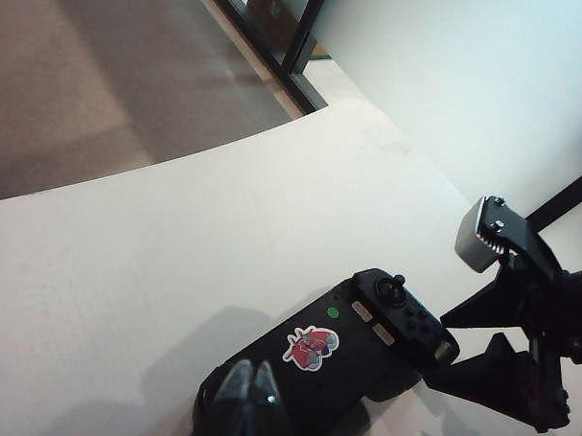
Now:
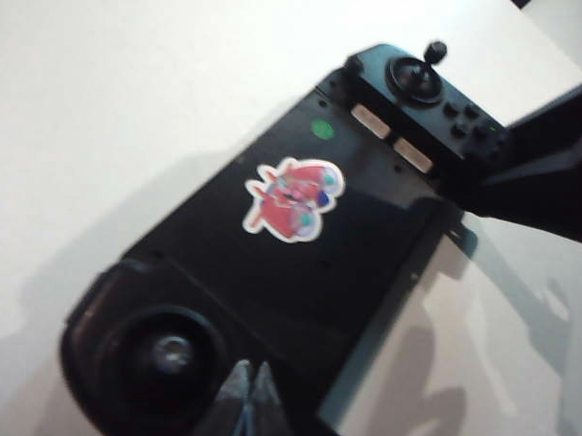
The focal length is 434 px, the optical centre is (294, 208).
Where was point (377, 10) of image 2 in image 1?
[380, 219]
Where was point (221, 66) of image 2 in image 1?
[284, 238]
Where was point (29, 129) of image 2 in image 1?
[195, 254]
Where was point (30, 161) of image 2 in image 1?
[193, 268]
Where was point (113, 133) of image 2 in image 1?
[228, 262]
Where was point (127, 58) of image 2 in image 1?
[241, 229]
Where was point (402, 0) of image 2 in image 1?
[398, 215]
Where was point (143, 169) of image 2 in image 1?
[237, 280]
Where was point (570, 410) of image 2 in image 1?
out of view
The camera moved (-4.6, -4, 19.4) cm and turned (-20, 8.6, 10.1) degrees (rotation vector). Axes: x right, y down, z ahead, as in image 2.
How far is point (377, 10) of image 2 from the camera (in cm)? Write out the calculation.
Match in image 1: (380, 219)
Lens distortion: small
Corrected for the turn = (380, 219) rotated by (20, -8.6, -10.1) degrees = (303, 54)
Shift in x = 303 − 377 = -74 px
Pixels from centre = 303 − 294 = 9 px
Depth = (focal length × move right − pixels from centre × move ahead) ÷ shift = (434 × (-4.6) − 9 × 19.4) ÷ (-74) = (-1996.4 − 174.6) ÷ (-74) = -2171 ÷ (-74) = 29.3 cm
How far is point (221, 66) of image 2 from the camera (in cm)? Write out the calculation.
Match in image 1: (284, 238)
Lens distortion: small
Corrected for the turn = (284, 238) rotated by (20, -8.6, -10.1) degrees = (208, 90)
Shift in y = 90 − 66 = 24 px
Pixels from centre = 90 − 208 = -118 px
Depth = (focal length × move down − pixels from centre × move ahead) ÷ shift = (434 × (-4) − (-118) × 19.4) ÷ 24 = (-1736 − (-2289.2)) ÷ 24 = 553.2 ÷ 24 = 23.1 cm
